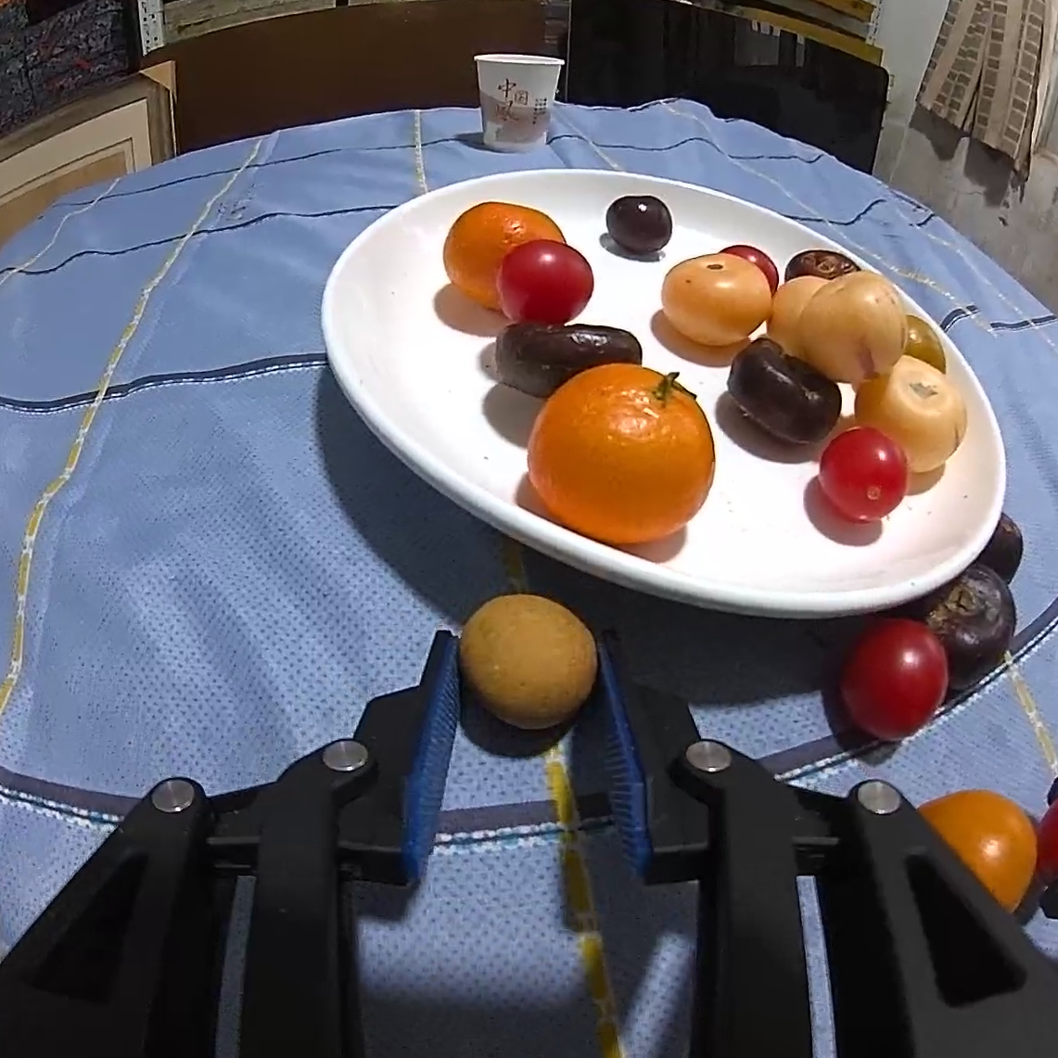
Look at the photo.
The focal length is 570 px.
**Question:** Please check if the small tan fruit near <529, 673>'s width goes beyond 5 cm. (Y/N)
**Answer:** N

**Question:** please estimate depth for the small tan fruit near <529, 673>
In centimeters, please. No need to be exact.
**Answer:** Along the camera's viewing axis, the small tan fruit near <529, 673> is 11 cm out.

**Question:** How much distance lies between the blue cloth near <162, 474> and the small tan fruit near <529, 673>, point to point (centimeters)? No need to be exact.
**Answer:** The 3D distance between the blue cloth near <162, 474> and the small tan fruit near <529, 673> comes to 14 cm.

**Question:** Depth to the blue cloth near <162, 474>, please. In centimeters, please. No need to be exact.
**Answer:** The range from the camera to the blue cloth near <162, 474> is 16 cm.

